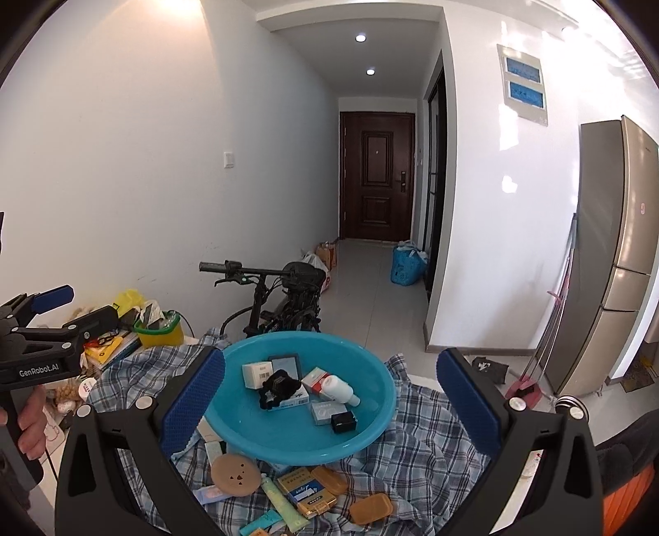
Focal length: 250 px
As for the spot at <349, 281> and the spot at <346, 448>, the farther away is the spot at <349, 281>.
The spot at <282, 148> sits 1894 millimeters from the camera.
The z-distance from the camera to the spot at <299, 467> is 333 millimeters.
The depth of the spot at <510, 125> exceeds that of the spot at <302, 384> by 476 millimeters.
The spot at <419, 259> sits 2613 millimeters from the camera.
